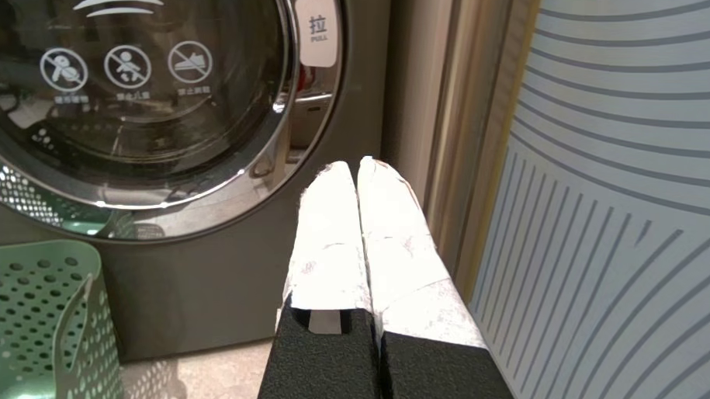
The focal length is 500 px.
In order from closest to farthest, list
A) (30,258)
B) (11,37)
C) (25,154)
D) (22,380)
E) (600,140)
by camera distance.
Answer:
1. (600,140)
2. (11,37)
3. (25,154)
4. (30,258)
5. (22,380)

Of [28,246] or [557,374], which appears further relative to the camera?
[28,246]

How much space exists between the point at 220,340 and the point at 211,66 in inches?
19.98

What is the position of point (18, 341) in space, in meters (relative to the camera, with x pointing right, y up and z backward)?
(-0.543, -0.229, -0.771)

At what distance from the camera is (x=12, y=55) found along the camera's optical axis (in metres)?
0.55

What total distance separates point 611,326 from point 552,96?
0.446 ft

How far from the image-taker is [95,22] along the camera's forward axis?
0.55 m

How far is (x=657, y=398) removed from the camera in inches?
10.68

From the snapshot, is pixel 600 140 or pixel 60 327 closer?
pixel 600 140

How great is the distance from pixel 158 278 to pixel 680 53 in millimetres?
735

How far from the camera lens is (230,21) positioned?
593mm

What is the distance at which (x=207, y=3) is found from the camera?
1.888 ft

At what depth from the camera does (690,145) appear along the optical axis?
0.757ft

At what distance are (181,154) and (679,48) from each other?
579 mm

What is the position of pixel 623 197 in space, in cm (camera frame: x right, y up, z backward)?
(13.8, 0.1, -27.2)

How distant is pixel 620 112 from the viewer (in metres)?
0.26

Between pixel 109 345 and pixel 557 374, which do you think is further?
pixel 109 345

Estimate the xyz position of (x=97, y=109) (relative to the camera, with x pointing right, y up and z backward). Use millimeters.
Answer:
(-322, 113, -606)

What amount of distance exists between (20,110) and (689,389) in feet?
2.24

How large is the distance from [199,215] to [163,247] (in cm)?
8.7

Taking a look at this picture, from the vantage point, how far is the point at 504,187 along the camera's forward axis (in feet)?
1.25

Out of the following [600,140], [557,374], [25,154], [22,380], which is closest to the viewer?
[600,140]

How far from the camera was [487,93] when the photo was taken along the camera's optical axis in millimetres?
356
